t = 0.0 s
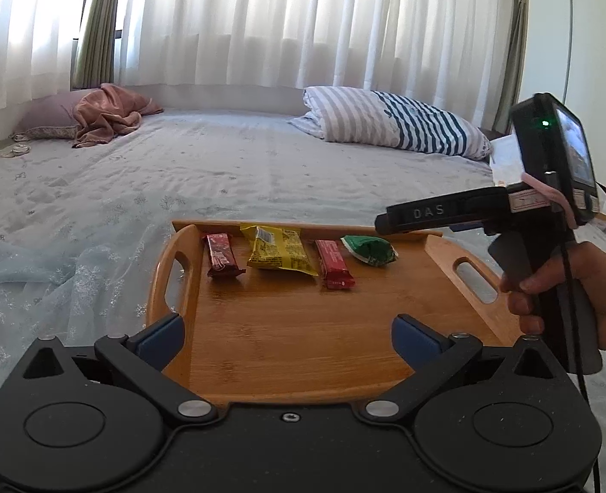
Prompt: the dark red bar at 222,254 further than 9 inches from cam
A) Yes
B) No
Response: A

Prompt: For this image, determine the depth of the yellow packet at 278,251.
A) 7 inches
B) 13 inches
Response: B

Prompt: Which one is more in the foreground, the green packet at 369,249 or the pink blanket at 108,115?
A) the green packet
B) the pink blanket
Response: A

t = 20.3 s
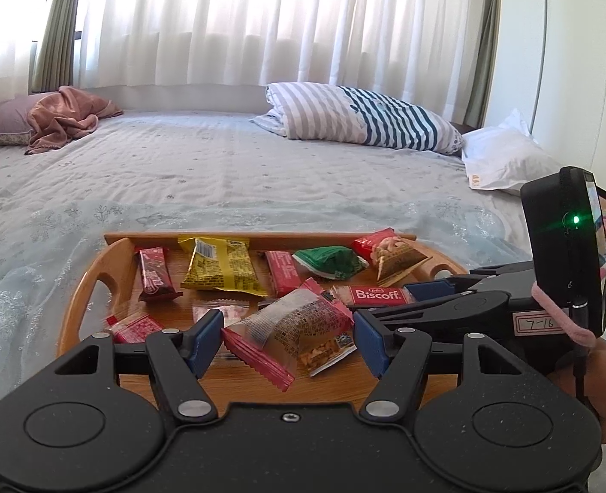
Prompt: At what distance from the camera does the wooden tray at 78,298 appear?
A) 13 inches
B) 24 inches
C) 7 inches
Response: C

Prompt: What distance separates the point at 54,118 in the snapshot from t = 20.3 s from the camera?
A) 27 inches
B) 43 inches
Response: A

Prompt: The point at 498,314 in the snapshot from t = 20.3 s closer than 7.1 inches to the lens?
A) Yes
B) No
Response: A

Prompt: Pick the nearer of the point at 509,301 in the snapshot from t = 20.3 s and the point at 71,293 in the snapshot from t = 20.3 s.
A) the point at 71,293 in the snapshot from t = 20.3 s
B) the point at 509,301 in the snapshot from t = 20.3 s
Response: B

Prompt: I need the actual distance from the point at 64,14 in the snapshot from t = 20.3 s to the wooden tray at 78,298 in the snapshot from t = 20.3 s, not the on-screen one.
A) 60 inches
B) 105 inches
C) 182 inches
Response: A

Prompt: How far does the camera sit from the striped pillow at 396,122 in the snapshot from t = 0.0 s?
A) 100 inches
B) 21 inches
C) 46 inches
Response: C

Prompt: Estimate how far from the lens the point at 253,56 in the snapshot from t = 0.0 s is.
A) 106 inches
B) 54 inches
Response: B

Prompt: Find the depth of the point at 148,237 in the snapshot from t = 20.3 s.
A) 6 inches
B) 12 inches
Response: B

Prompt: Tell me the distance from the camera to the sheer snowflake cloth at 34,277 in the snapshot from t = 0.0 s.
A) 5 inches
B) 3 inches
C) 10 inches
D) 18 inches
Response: C

